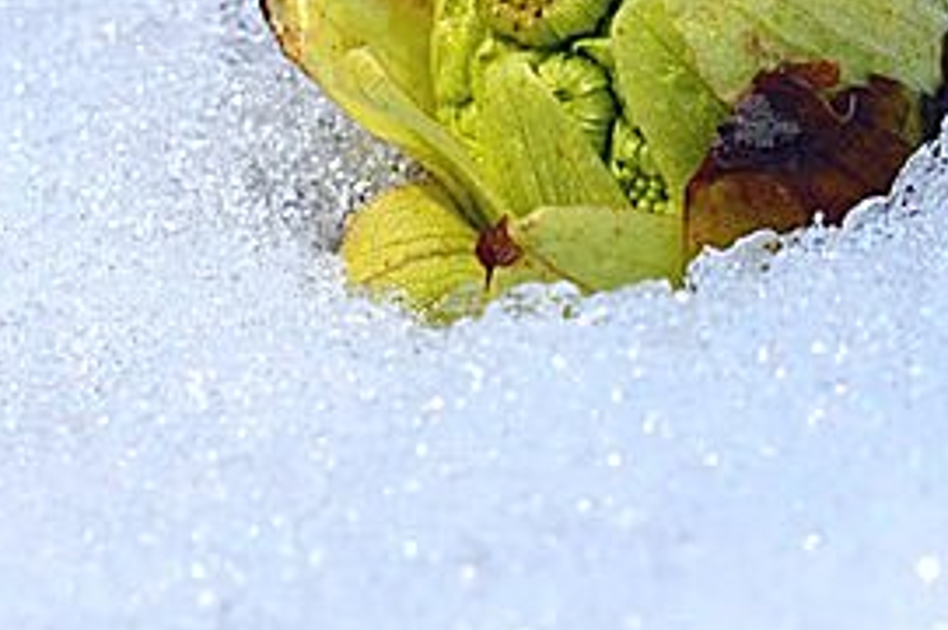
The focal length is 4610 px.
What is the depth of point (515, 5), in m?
0.314
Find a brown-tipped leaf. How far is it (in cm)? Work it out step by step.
Location: (799, 155)
Opposite edges: (687, 215), (911, 96)
Size in the image = sqrt((911 - 687)^2 + (215 - 96)^2) = 254 px
Real size ≈ 1.7 cm
Distance = focal length * real size / size in the image = 4610 * 1.7 / 254 = 30.9 cm
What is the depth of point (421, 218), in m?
0.321
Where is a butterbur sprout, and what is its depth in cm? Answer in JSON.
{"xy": [627, 22], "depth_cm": 30.8}
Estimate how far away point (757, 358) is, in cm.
29.8
